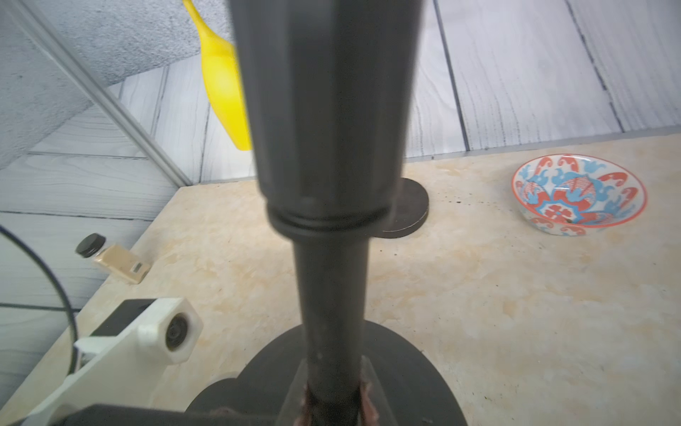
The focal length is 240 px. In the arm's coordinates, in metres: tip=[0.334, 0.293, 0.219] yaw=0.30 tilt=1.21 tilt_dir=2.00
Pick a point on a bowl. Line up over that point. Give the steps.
Bowl: pixel (578, 194)
Where the gripper would land: (398, 420)
Error right in the image ≈ 0.268 m
Error up in the image ≈ 0.217 m
Image right, in the arm's axes = (cos(yaw), sin(yaw)) = (cos(0.30), sin(0.30)) = (0.955, 0.296)
Image up, in the arm's axes = (-sin(yaw), cos(yaw)) = (-0.296, 0.955)
Move = error right × image right + error up × image up = 0.268 × (0.955, 0.296) + 0.217 × (-0.296, 0.955) = (0.192, 0.287) m
Goal = tip + move = (0.334, 0.293) + (0.192, 0.287) = (0.526, 0.580) m
Distance to move = √(0.192² + 0.287²) = 0.345 m
Lined up before moving (within 0.02 m)? 0.345 ≥ 0.02, so no
